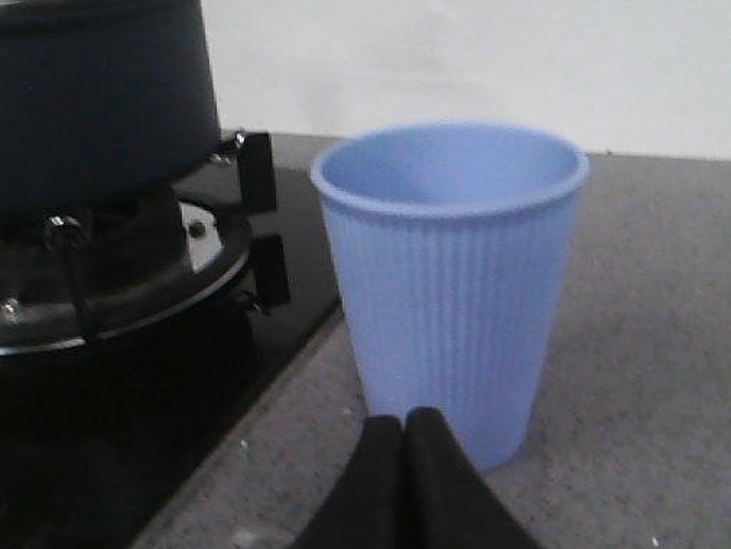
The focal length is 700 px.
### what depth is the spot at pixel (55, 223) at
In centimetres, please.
Looks like 30 centimetres.

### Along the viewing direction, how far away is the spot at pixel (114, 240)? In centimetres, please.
Around 34 centimetres.

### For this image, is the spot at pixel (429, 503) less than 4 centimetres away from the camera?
no

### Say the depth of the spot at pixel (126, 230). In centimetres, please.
It's about 35 centimetres away.

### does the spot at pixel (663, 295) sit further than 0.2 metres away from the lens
yes

